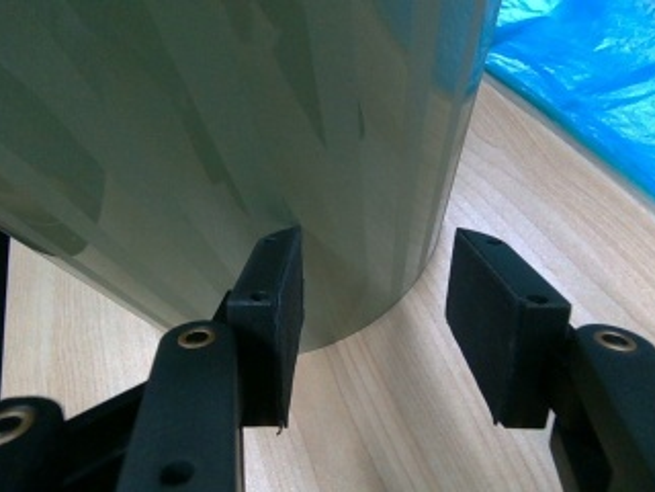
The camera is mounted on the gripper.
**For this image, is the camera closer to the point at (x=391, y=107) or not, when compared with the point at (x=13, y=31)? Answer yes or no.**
No

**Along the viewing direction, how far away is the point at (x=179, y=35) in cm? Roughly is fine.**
About 7 cm.

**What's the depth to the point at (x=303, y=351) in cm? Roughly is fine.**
Roughly 18 cm.

